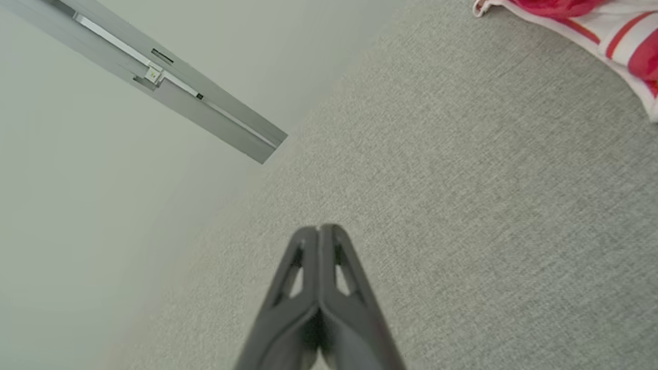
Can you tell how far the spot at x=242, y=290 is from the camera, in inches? Somewhere near 13.4 inches.
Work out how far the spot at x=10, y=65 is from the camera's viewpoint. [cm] That's 66.3 centimeters.
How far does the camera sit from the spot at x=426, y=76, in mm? It's roughly 303 millimeters from the lens.
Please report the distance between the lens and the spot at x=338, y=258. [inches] Roughly 3.8 inches.
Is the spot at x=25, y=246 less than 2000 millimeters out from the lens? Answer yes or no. yes
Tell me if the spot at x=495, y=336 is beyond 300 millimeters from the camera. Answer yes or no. no
